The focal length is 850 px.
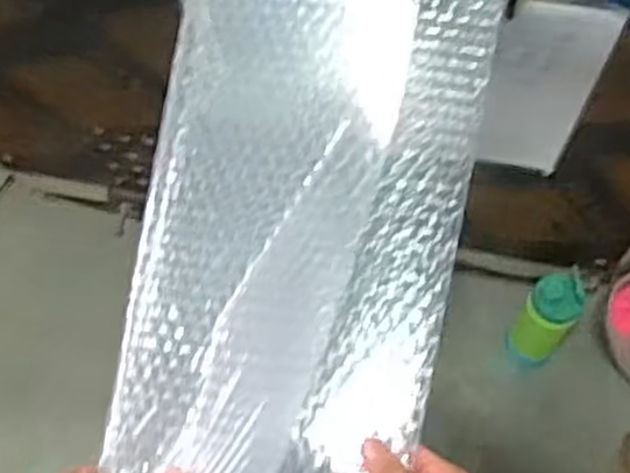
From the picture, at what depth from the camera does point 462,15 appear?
60.1cm

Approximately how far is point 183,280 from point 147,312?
0.036 m

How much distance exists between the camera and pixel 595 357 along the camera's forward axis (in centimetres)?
129.8

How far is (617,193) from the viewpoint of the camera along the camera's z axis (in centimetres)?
105.2

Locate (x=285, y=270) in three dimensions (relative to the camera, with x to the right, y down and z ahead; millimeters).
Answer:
(-20, 23, 581)

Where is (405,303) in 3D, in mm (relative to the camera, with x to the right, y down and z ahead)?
(61, 45, 578)

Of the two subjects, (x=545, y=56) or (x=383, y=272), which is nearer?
(x=383, y=272)

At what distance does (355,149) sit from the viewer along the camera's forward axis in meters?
0.573

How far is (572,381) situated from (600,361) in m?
0.061

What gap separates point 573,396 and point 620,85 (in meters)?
0.623

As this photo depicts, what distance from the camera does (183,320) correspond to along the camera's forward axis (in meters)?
0.604

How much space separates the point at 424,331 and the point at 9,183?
1.067 m

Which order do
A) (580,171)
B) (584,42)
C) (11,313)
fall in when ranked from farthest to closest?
(11,313) > (580,171) > (584,42)

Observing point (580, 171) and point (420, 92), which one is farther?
point (580, 171)

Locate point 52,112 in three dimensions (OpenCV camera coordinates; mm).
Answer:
(-369, -175, 1186)

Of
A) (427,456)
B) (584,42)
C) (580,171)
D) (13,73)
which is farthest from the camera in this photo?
(13,73)

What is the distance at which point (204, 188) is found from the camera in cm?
61.2

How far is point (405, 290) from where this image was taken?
57.9cm

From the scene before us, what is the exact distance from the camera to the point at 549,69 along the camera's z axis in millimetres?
846

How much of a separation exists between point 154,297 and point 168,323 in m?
0.022

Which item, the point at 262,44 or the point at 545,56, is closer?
the point at 262,44

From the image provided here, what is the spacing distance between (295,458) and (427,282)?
147 millimetres

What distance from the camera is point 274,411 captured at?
22.66 inches
